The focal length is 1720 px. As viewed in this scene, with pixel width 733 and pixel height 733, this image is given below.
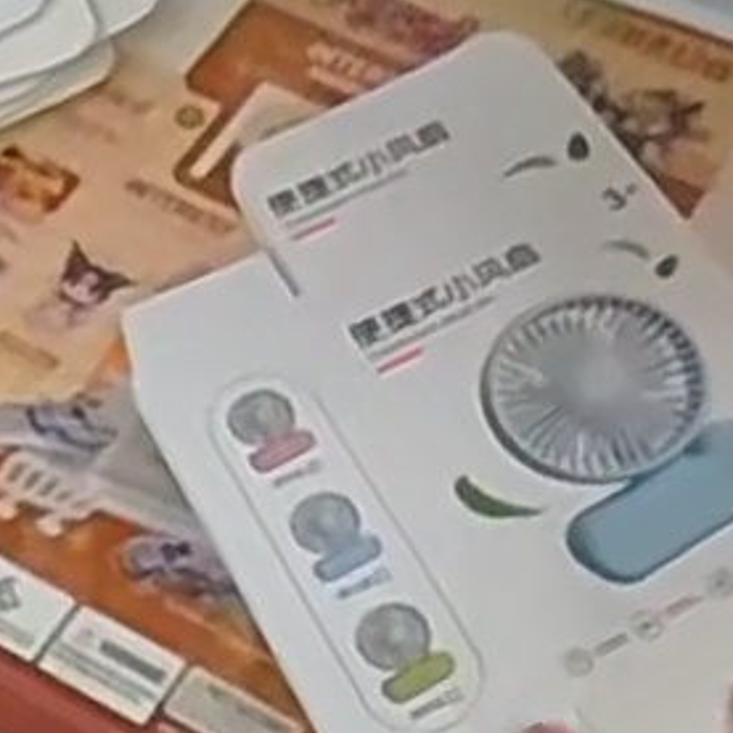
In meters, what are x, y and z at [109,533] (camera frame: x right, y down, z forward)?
(-0.073, 0.048, 0.494)

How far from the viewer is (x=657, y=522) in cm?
46.5

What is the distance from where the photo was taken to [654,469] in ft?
1.56

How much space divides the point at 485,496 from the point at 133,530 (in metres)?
0.10

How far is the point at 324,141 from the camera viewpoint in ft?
1.84

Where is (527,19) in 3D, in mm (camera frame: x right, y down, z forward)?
(55, -118, 593)

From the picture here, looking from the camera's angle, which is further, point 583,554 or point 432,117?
point 432,117

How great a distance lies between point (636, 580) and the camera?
45.6cm

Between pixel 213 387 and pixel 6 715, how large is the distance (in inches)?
4.34

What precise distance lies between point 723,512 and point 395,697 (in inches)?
4.05

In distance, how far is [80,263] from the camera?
1.802 ft

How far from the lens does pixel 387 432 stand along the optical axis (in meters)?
0.49

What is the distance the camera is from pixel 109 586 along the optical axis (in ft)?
1.59

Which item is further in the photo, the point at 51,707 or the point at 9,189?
the point at 9,189

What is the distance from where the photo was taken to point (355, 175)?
0.55 meters

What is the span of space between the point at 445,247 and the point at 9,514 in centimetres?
15.3

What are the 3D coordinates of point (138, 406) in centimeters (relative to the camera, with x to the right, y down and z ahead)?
(-6.7, 1.2, 50.9)

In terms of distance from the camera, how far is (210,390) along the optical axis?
0.50m

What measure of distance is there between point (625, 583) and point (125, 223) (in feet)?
0.67

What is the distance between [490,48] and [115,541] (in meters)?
0.20

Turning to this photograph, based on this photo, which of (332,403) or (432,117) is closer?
(332,403)
